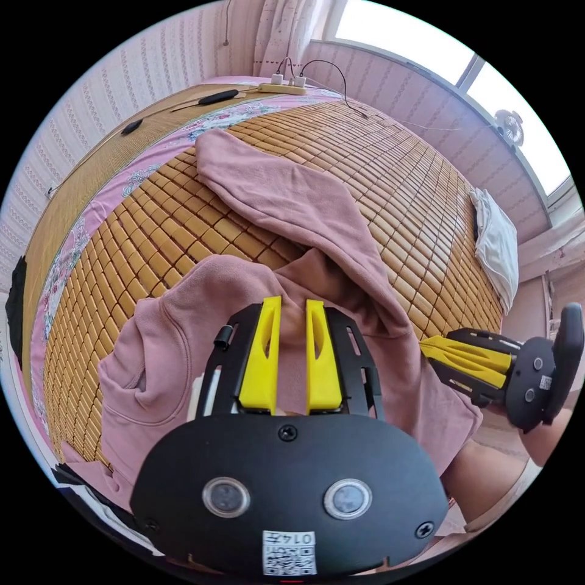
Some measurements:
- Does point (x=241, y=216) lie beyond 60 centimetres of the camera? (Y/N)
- N.
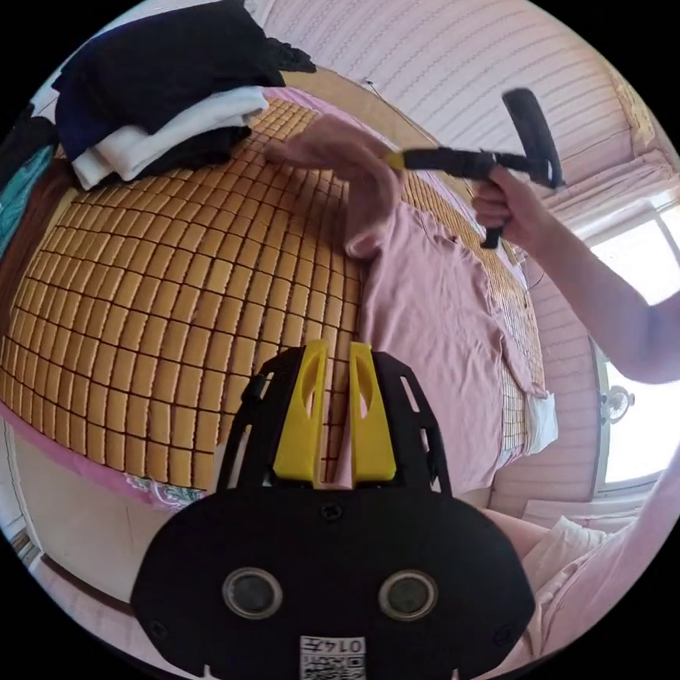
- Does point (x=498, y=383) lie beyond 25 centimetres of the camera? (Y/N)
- Y.
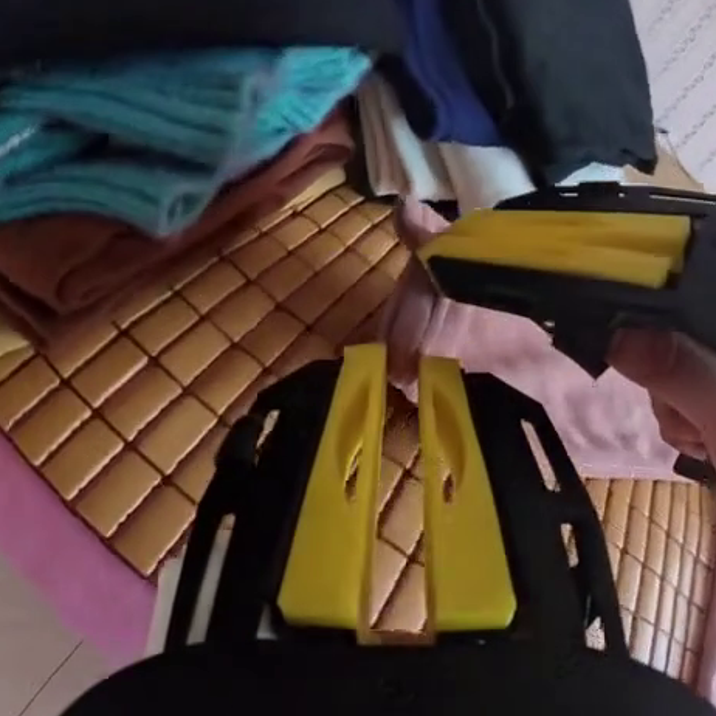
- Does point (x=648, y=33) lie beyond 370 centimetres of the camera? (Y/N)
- N.
